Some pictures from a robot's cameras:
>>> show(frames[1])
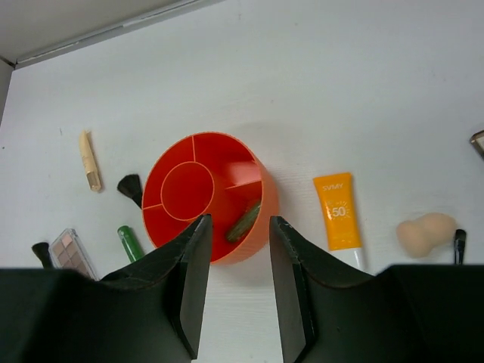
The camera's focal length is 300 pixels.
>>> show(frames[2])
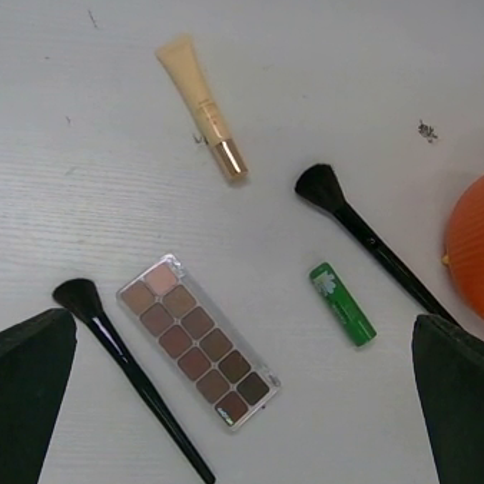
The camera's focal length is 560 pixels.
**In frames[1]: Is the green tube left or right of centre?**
left

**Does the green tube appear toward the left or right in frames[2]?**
right

